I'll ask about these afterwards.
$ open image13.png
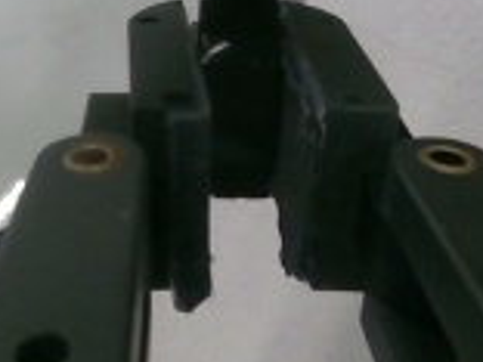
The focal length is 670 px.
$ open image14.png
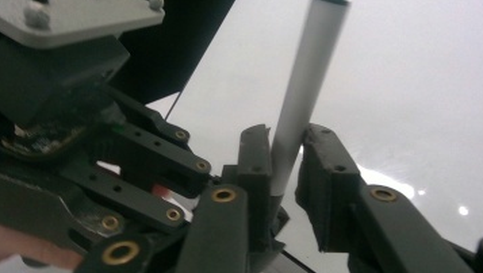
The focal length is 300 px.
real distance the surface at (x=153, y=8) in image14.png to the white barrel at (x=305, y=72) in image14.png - 7.2 centimetres
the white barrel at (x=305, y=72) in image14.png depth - 8.5 centimetres
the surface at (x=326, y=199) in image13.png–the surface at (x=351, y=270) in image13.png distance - 1.2 centimetres
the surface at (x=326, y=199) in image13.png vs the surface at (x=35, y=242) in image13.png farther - the surface at (x=326, y=199) in image13.png
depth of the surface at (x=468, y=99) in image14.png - 18.1 centimetres
